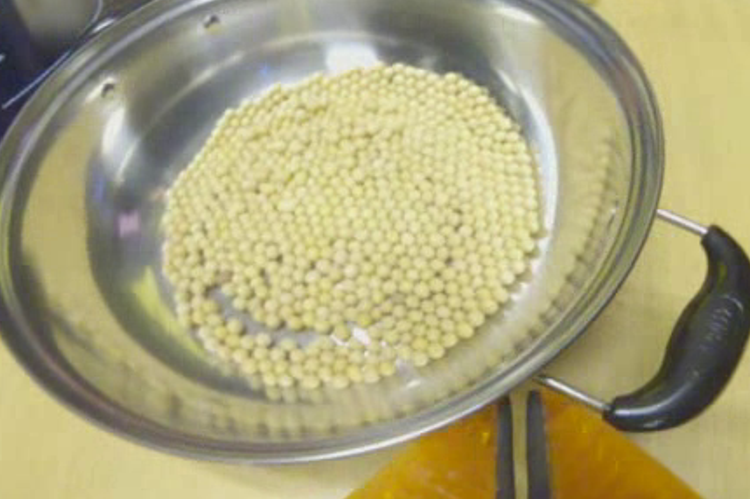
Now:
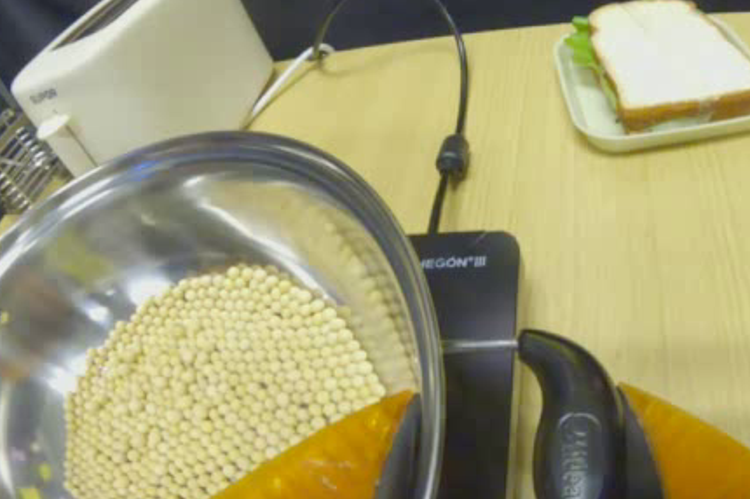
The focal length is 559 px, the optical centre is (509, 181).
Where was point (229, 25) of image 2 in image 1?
out of view
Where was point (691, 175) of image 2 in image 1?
out of view
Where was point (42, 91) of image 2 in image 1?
out of view
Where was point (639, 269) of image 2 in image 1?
hidden
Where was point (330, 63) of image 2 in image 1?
out of view
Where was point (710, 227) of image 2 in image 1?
out of view
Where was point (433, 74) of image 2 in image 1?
out of view
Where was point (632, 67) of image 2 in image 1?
out of view
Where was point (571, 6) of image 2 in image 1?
out of view
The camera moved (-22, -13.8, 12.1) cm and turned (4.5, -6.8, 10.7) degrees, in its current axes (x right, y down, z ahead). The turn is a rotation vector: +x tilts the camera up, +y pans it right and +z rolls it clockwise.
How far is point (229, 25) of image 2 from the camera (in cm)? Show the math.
Match in image 1: out of view, so can't triangulate
Depth ~ 43.4 cm
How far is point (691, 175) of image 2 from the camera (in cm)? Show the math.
Match in image 1: out of view, so can't triangulate
Depth ~ 33.4 cm
